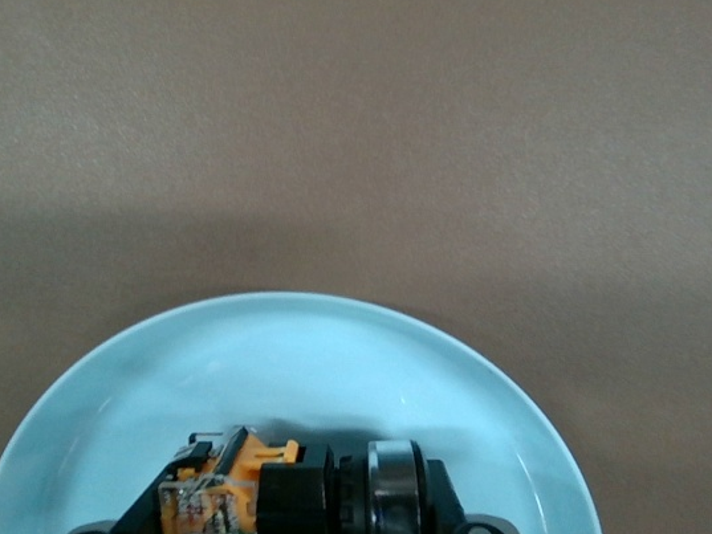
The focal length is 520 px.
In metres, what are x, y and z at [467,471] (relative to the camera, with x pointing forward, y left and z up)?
(0.156, -0.034, -0.063)

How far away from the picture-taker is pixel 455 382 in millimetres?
151

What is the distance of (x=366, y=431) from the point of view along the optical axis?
15.6cm

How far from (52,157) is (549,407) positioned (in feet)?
0.56

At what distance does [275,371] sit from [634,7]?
0.15 metres

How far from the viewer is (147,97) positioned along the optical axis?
0.15m

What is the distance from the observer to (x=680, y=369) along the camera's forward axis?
0.517ft

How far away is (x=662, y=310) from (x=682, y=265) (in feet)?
0.05

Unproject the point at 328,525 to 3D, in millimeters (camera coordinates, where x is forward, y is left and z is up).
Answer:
(118, 7, -61)

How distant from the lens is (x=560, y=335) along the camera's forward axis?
15.7cm

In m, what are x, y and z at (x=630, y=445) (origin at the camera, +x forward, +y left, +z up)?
(0.160, -0.085, -0.056)

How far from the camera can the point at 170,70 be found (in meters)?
0.15

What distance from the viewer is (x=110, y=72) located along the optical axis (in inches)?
5.89

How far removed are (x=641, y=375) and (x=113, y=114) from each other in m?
0.18

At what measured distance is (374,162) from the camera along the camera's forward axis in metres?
0.15

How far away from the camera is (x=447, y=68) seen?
15.0cm

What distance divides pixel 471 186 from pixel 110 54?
0.11 m

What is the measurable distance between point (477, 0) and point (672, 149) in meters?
0.07
